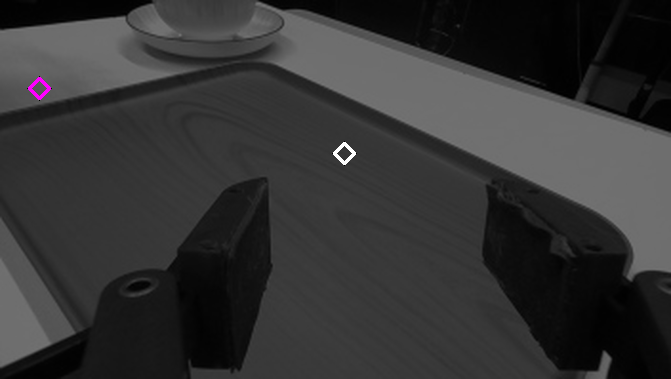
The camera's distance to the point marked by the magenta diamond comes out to 14 inches.
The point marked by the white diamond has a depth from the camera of 13 inches.
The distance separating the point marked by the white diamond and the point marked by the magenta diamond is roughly 11 inches.
